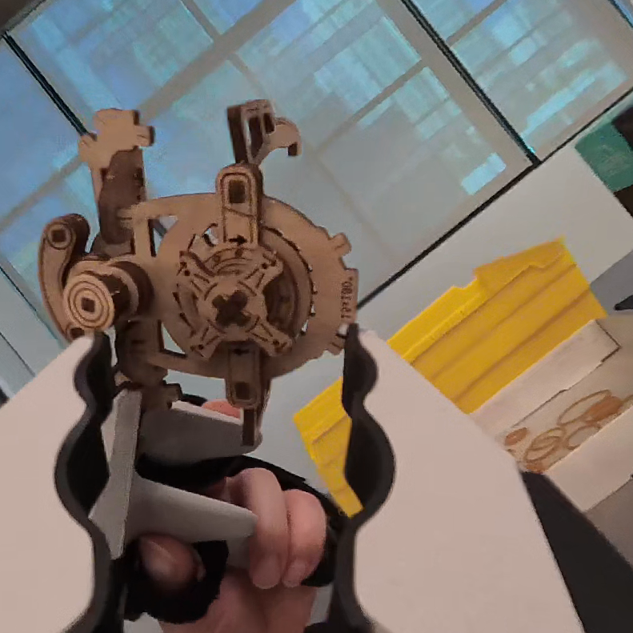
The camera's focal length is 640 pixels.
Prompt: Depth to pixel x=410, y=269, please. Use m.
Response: 3.113

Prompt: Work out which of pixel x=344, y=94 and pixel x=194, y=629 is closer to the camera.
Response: pixel x=194, y=629

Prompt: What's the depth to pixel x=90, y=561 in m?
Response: 0.072

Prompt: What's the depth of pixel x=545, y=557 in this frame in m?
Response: 0.080

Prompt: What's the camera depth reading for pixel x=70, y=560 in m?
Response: 0.072

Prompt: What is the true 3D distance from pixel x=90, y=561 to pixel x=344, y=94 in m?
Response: 3.298

